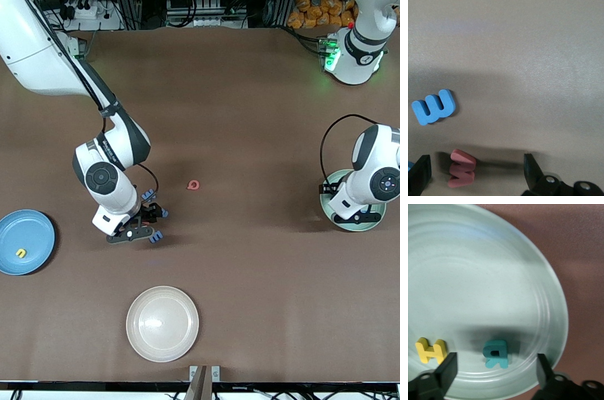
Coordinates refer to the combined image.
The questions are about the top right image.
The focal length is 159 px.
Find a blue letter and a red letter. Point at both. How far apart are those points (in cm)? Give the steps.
Blue letter: at (434, 107), depth ≈ 14.1 cm
Red letter: at (462, 168), depth ≈ 14.8 cm
Offset in the image plane ≈ 6.3 cm
Depth offset = 14.8 - 14.1 = 0.7 cm
Distance = √(offset in the image plane² + depth offset²) = √(6.3² + 0.7²) = 6.3 cm
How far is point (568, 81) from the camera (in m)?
0.141
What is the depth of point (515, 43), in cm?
13.9
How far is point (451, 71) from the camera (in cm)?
14.5
